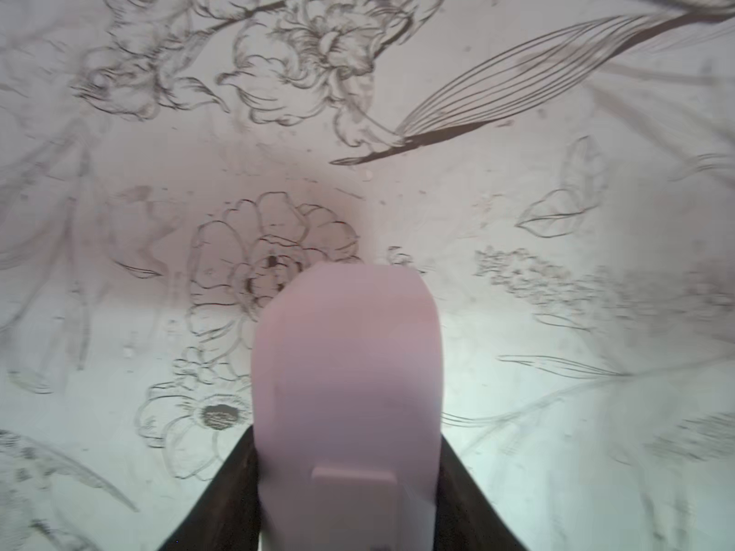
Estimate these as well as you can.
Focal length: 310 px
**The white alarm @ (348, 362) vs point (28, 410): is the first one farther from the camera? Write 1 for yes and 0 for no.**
0

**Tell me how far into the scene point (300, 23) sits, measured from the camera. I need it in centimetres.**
Approximately 17.9 centimetres

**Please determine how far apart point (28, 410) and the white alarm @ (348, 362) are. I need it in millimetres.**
Approximately 229 millimetres

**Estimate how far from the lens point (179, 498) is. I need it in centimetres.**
Approximately 18.1 centimetres

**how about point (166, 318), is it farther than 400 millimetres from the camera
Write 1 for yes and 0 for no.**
0

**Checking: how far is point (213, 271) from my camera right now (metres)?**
Approximately 0.179 metres

